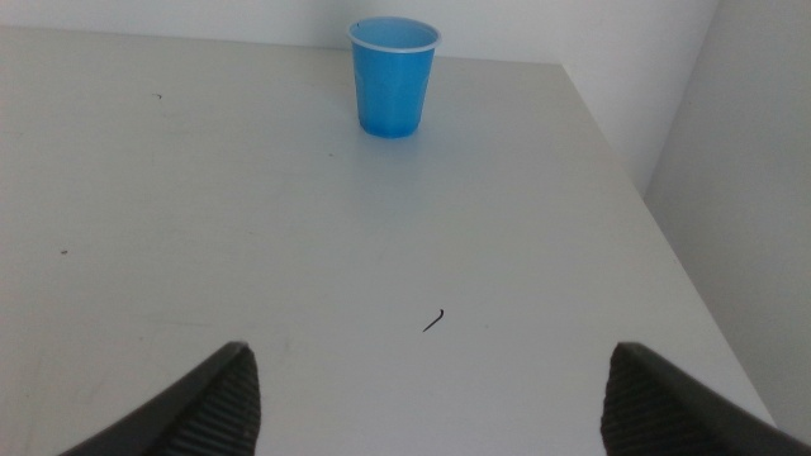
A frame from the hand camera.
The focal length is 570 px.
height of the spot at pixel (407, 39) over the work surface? approximately 2.6 inches
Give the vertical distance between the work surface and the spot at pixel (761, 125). approximately 0.8 inches
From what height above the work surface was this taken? approximately 9.1 inches
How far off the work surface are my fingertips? approximately 5.3 inches
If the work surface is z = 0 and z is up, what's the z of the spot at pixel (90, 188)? approximately 0.0 inches
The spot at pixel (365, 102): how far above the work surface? approximately 0.9 inches
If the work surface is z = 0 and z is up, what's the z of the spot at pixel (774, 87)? approximately 2.1 inches
